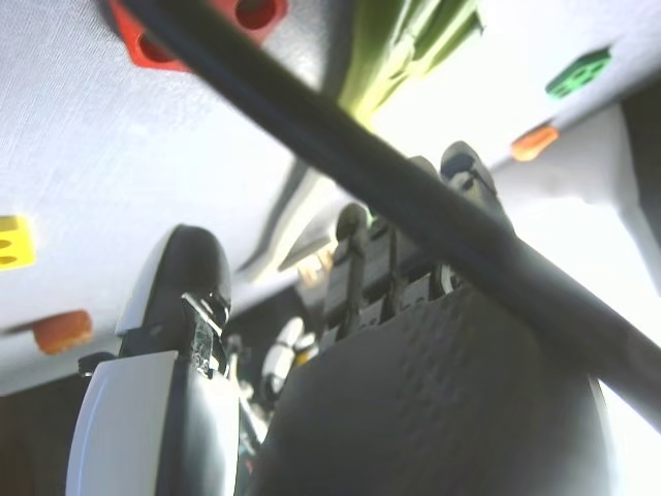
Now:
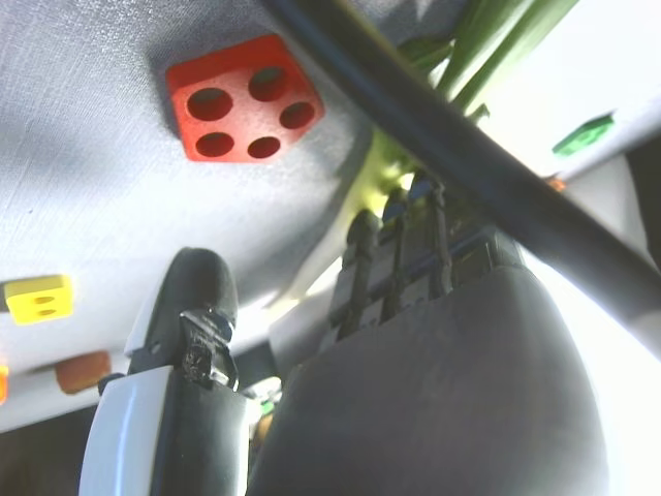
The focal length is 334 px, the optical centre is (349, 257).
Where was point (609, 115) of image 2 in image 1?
[607, 48]
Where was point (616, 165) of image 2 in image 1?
[611, 115]
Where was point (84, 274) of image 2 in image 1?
[41, 216]
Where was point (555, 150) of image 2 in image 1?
[548, 89]
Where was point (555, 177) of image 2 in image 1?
[548, 124]
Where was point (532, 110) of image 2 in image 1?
[526, 33]
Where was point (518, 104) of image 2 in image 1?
[511, 24]
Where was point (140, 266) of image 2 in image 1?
[104, 209]
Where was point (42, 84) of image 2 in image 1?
out of view
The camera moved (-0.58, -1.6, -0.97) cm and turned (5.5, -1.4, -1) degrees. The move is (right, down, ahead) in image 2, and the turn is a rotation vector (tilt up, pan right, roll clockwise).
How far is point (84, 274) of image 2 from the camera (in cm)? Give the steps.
Match in image 1: (41, 216)
Lens distortion: small
Without the rotation = (41, 216) rotated by (-5.5, 1.4, 1) degrees = (59, 244)
Disparity in y = 244 - 274 = -30 px
Pixels from centre = 244 - 257 = -13 px
Depth = (focal length × move down - pixels from centre × move ahead) / disparity = (334 × (-1.6) - (-13) × (-0.97)) / (-30) = (-534.4 - 12.61) / (-30) = -547.01 / (-30) = 18.2 cm
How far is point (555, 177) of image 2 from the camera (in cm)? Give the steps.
Match in image 1: (548, 124)
Lens distortion: small
Without the rotation = (548, 124) rotated by (-5.5, 1.4, 1) degrees = (555, 162)
Disparity in y = 162 - 177 = -15 px
Pixels from centre = 162 - 257 = -95 px
Depth = (focal length × move down - pixels from centre × move ahead) / disparity = (334 × (-1.6) - (-95) × (-0.97)) / (-15) = (-534.4 - 92.15) / (-15) = -626.55 / (-15) = 41.8 cm
